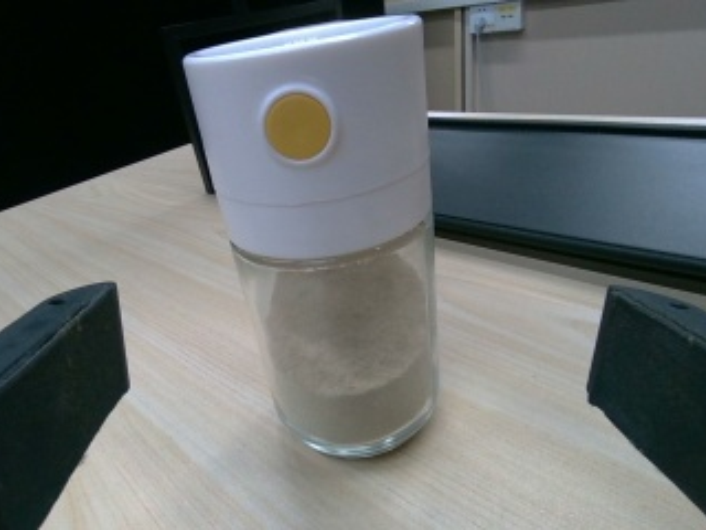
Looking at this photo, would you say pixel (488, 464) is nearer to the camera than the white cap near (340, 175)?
No

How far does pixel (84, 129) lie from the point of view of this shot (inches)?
43.5 inches

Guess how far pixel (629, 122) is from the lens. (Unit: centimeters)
46.0 centimeters

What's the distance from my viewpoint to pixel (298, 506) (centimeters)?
15.5 centimeters

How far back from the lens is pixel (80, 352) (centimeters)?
7.2 centimeters

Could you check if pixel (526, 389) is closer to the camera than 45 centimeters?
Yes

